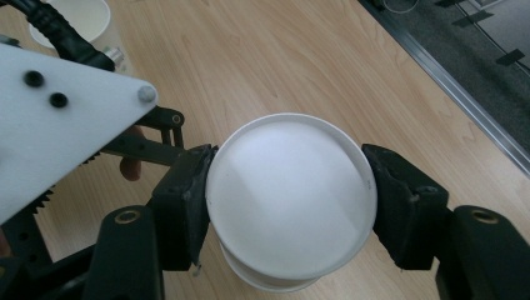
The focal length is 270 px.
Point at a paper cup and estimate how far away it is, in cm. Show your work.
Position in the image: (291, 194)
Edge pixels: (262, 117), (321, 275)
Apparent size = √((321 − 262)² + (275 − 117)²) = 169 px
Actual size ≈ 5.1 cm
Distance from the camera = focal length × actual size / apparent size = 270 × 5.1 / 169 = 8.1 cm
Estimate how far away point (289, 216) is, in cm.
8.3
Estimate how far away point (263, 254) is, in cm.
7.8
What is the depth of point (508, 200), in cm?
28.6
